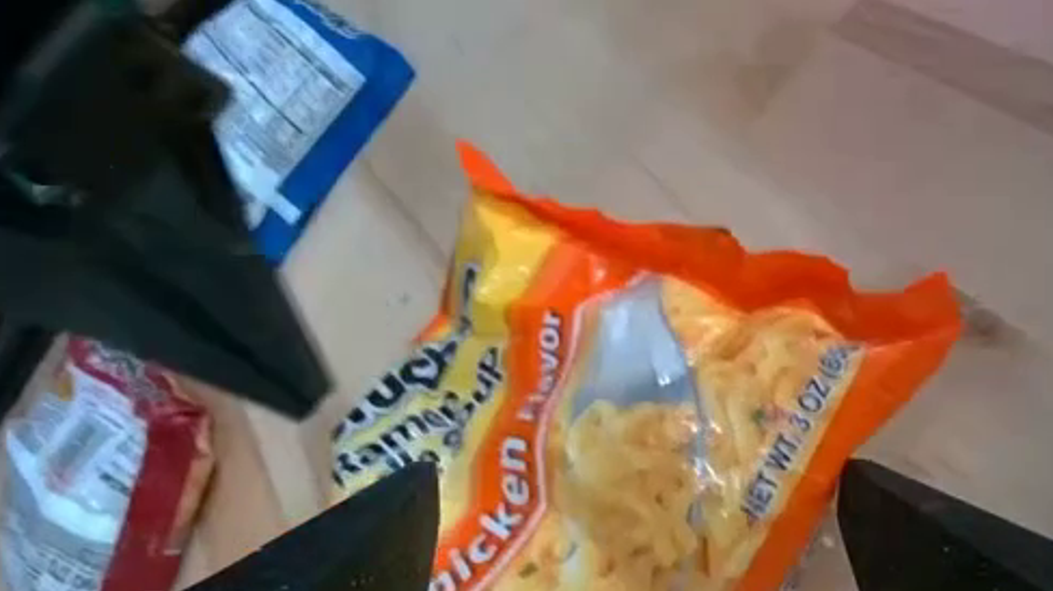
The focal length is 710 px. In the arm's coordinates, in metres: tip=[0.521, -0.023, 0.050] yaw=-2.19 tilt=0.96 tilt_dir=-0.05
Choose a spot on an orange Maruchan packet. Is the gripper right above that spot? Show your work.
Orange Maruchan packet: at (644, 387)
Going straight down, the gripper lands at: (691, 516)
Gap right in the image: about -0.006 m
Gap up in the image: about 0.023 m
Image right, in the arm's axes = (cos(yaw), sin(yaw)) = (cos(-2.19), sin(-2.19)) = (-0.580, -0.814)
Image up, in the arm's axes = (-sin(yaw), cos(yaw)) = (0.814, -0.580)
Move = gap right * image right + gap up * image up = -0.006 * (-0.580, -0.814) + 0.023 * (0.814, -0.580) = (0.022, -0.008) m
Goal = tip + move = (0.521, -0.023) + (0.022, -0.008) = (0.543, -0.031) m
Length of the move = sqrt(0.022^2 + (-0.008)^2) = 0.023 m
Lined up (within 0.02 m)? 0.023 >= 0.02, so no
